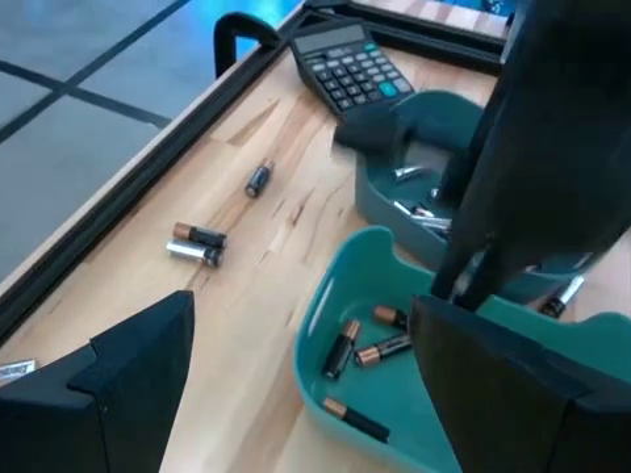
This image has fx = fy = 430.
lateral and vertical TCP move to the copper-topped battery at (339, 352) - Right: 4.3 centimetres and down: 13.1 centimetres
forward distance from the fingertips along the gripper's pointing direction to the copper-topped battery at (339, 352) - 17.3 centimetres
